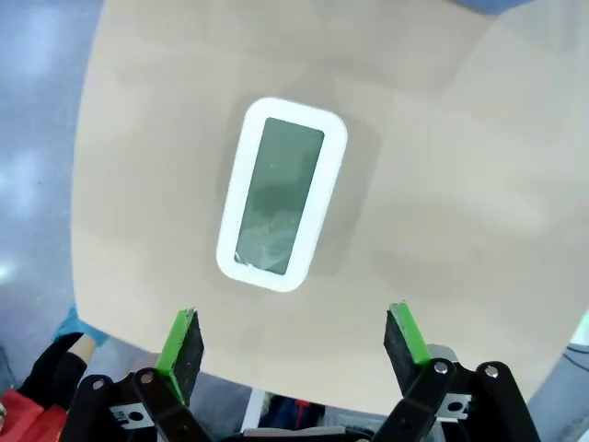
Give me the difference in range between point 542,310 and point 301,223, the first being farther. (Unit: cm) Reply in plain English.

The front-to-back separation from point 301,223 back to point 542,310 is 5.1cm.

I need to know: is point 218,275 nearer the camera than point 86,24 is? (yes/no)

Yes.

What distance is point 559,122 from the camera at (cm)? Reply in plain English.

Along the camera's viewing axis, point 559,122 is 22.6cm out.

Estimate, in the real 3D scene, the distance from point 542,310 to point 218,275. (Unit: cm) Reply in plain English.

From point 542,310 to point 218,275 it is 34.4cm.

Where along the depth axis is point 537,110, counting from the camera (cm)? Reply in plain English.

The distance between the lens and point 537,110 is 22.6cm.

